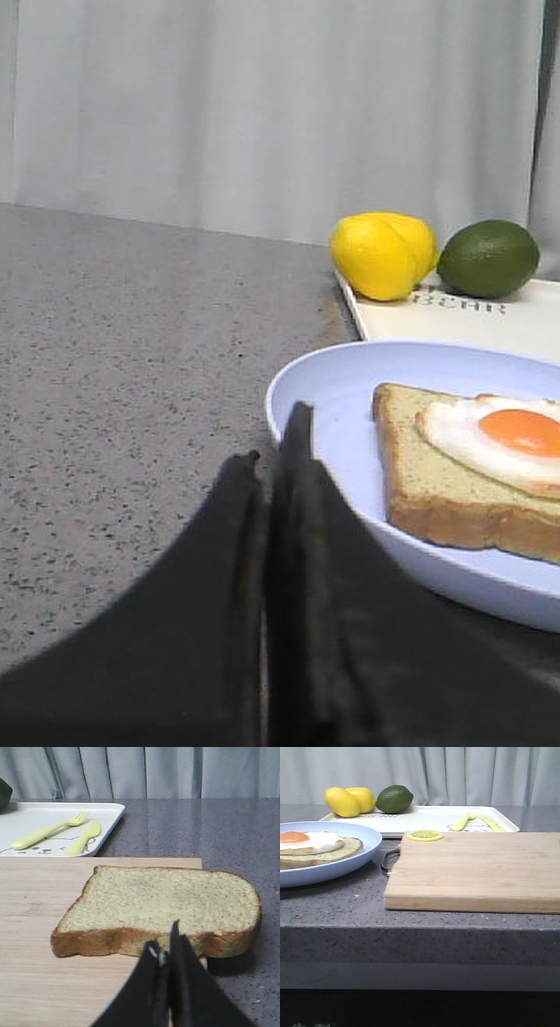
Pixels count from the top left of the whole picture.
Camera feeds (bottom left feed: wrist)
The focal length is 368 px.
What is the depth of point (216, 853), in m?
0.47
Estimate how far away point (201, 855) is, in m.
0.46
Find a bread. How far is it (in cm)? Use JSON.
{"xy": [163, 908], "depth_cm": 27.0}
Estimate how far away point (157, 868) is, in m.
0.34
